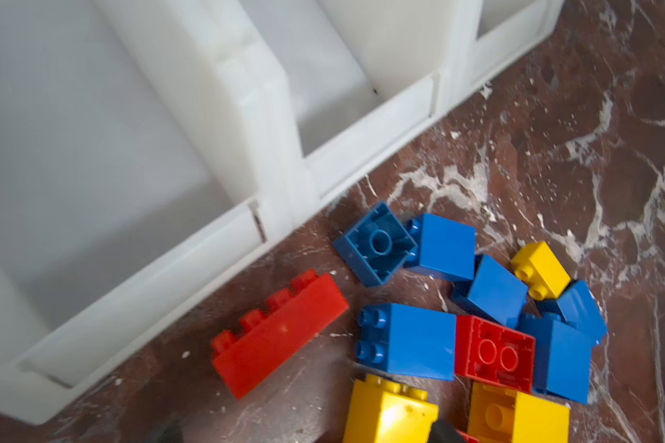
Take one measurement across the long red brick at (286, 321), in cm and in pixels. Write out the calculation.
True span ≈ 6.3 cm
Opposite edges: (220, 374), (335, 283)
Span in the image = √((335 − 220)² + (374 − 283)²) = 147 px
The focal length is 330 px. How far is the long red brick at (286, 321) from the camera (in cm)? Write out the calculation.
Distance = focal length × true span ÷ span in the image = 330 × 6.3 ÷ 147 = 14.1 cm
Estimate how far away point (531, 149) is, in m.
0.254
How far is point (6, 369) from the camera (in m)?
0.101
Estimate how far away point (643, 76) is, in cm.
31.4
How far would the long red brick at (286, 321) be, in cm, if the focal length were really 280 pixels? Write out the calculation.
Distance = focal length × true span ÷ span in the image = 280 × 6.3 ÷ 147 = 12.0 cm
